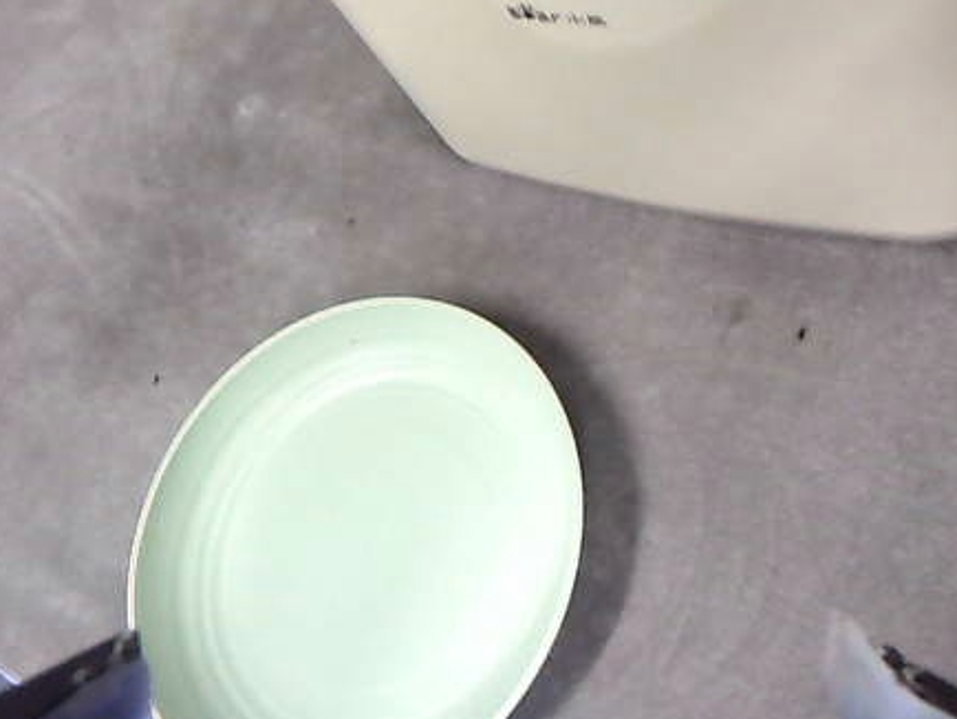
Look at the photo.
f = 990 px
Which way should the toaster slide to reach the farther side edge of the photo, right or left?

left

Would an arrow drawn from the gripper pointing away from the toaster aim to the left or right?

left

